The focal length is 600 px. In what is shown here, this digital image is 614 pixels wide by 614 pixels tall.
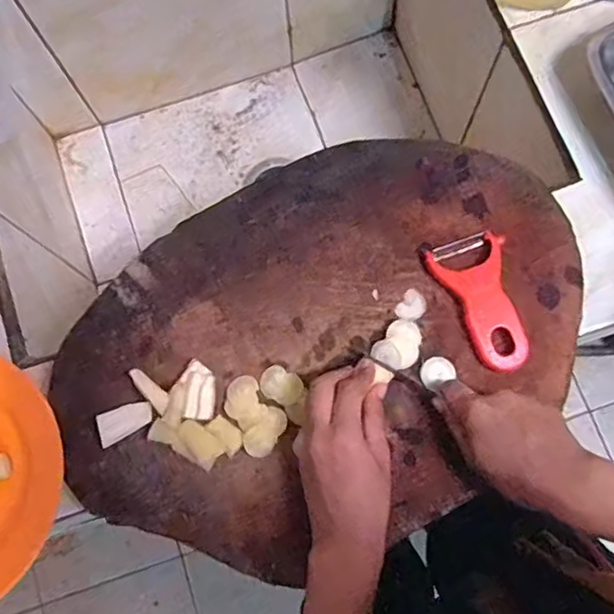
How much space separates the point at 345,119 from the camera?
2.832 ft

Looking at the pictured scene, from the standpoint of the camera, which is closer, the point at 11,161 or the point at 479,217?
the point at 479,217

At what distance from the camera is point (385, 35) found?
888mm

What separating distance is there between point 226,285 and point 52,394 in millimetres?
164

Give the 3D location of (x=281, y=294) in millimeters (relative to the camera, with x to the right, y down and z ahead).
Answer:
(-22, -10, 499)

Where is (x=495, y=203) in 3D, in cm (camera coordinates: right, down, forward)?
(16.0, -8.8, 50.7)

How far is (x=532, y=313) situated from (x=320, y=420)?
0.21 meters

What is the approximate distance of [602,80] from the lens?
0.52 metres

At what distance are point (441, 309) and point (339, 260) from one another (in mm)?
94

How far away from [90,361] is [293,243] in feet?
0.63

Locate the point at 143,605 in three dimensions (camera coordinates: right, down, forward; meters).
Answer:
(-0.324, 0.591, 1.184)

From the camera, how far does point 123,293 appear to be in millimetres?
502

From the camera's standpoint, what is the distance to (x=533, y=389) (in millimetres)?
477

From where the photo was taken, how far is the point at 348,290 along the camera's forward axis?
49.7 centimetres

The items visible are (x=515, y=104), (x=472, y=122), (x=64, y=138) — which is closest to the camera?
(x=515, y=104)

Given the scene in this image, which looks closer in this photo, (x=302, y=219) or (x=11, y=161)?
(x=302, y=219)

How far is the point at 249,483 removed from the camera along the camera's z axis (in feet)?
1.50

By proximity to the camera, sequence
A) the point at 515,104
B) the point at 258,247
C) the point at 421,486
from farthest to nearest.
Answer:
the point at 515,104
the point at 258,247
the point at 421,486

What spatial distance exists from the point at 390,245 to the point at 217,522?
0.26 meters

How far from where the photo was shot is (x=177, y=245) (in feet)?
1.67

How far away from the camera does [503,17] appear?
58.3cm

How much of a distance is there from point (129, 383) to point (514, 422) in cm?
29.3

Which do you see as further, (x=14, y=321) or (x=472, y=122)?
(x=472, y=122)
